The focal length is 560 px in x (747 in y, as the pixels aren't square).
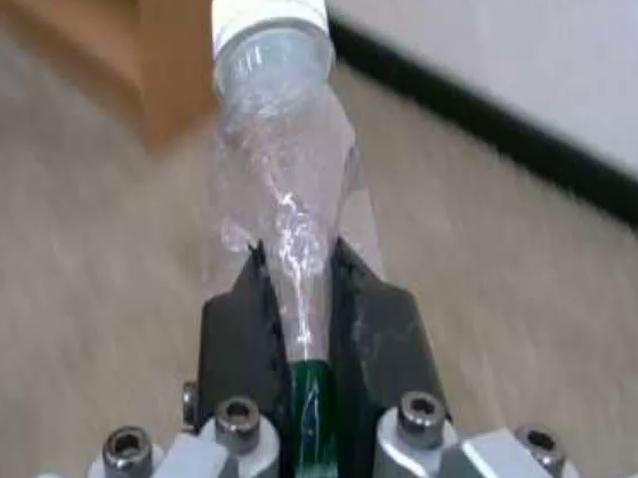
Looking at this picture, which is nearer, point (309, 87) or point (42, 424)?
point (309, 87)

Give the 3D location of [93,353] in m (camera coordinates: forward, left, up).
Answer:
(0.484, 0.207, -0.078)

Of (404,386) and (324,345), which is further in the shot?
(324,345)

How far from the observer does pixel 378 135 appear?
0.787m

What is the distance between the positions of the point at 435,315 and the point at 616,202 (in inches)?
10.95

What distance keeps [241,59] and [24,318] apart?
1.425ft

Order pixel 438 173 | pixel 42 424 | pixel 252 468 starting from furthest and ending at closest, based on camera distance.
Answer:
pixel 438 173
pixel 42 424
pixel 252 468

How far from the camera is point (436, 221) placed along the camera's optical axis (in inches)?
27.18

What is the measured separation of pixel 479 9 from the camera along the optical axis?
722mm

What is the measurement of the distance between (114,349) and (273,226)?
16.04 inches

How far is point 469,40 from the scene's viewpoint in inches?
29.26

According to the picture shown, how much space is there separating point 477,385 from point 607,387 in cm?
13.2

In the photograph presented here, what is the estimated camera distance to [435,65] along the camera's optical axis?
0.781 metres

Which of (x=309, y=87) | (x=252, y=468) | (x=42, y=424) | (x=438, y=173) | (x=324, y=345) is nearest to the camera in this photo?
(x=252, y=468)

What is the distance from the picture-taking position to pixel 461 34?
2.453 feet

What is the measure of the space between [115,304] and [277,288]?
444 millimetres

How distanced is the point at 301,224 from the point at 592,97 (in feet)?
2.134

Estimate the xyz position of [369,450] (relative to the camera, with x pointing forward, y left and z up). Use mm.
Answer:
(95, -8, -27)

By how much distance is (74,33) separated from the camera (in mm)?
685

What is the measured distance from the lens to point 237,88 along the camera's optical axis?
15.0cm

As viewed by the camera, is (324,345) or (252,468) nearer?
(252,468)

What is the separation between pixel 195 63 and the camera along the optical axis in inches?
26.46

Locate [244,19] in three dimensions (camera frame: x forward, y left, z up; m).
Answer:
(0.154, 0.021, 0.045)
